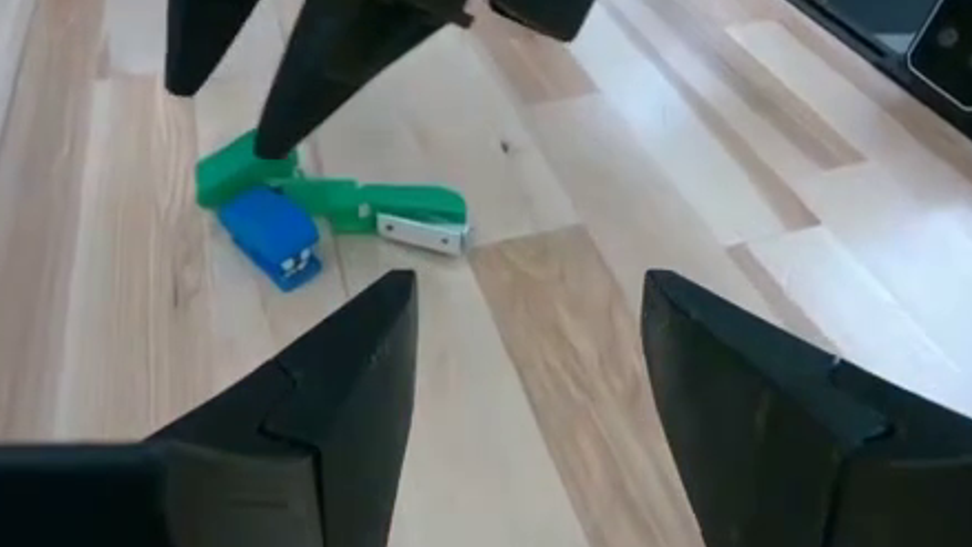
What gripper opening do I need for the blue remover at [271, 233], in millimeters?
22 millimeters.
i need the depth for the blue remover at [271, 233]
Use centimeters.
22.9 centimeters.
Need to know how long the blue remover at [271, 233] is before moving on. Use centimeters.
3.8 centimeters.
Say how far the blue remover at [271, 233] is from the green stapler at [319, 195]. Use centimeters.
2.7 centimeters.
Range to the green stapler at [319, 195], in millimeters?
251 millimeters.
